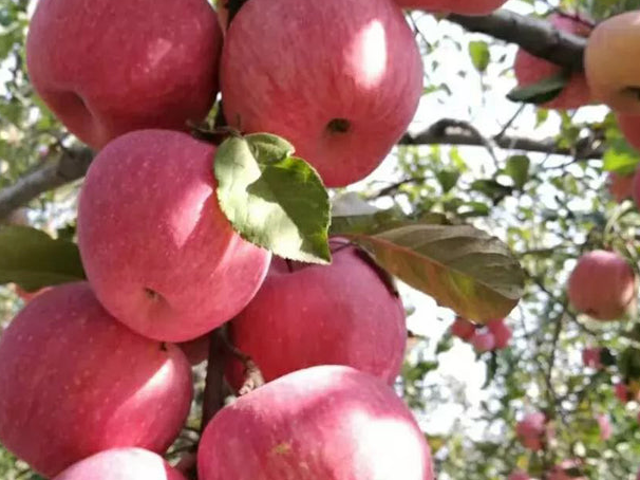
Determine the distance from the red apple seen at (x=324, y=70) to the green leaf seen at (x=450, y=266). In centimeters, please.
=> 9.9 centimeters.
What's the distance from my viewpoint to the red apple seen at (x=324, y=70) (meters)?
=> 0.477 meters.
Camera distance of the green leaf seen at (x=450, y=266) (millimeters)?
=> 506 millimeters.
